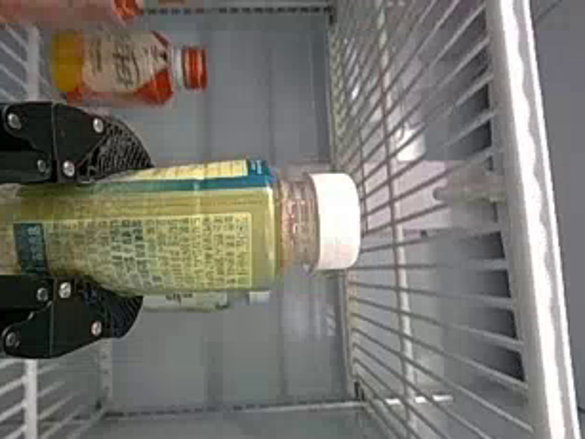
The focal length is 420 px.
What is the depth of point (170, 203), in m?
0.150
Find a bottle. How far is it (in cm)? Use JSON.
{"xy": [128, 69], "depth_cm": 34.4}
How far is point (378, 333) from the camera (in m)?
0.490
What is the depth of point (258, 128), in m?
0.512
